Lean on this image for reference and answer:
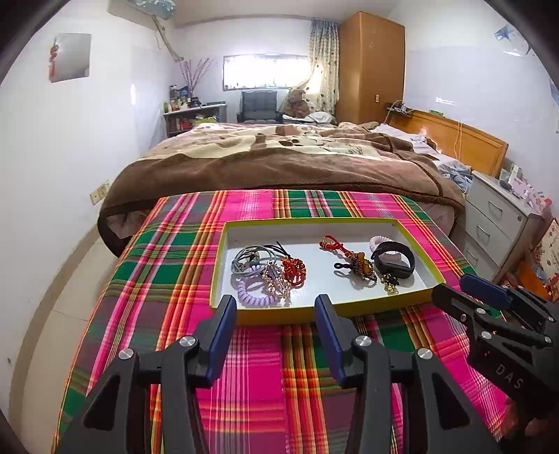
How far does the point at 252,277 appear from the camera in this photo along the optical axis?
0.859 ft

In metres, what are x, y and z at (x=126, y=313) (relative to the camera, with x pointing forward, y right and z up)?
(0.204, -0.183, -0.083)

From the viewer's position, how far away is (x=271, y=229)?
0.314m

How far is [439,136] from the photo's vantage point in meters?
1.230

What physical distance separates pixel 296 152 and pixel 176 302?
858mm

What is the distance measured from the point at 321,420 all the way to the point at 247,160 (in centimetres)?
83.5

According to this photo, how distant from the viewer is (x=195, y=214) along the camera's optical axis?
1.256 feet

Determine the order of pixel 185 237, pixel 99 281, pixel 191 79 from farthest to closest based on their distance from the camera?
pixel 191 79
pixel 99 281
pixel 185 237

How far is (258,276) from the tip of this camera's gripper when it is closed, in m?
0.135

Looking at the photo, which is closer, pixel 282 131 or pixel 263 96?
pixel 282 131

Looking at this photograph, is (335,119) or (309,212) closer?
(309,212)

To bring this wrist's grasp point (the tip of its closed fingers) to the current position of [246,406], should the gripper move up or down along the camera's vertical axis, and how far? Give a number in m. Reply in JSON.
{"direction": "down", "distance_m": 0.103}

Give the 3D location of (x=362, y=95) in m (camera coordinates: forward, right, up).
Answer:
(1.730, 0.902, 1.575)

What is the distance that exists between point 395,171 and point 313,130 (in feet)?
2.507

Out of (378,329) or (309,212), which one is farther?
(309,212)

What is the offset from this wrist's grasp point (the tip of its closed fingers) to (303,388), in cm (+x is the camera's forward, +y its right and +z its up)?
(2.8, 2.3, -9.2)

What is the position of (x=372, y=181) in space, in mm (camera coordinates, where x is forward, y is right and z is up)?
(752, 372, 247)

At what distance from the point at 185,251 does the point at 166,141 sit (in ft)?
3.323

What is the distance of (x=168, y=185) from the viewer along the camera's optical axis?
2.220ft

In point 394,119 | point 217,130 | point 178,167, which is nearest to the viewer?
point 178,167

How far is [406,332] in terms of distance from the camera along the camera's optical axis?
7.71 inches

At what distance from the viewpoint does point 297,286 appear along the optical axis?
0.250 meters

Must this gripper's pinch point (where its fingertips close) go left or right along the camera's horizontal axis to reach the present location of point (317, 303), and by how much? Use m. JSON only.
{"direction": "right", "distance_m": 0.022}

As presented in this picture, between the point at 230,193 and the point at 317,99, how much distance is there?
2.725m

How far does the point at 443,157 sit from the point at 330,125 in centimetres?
158.5

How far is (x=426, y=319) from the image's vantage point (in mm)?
206

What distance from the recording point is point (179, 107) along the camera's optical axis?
2092 millimetres
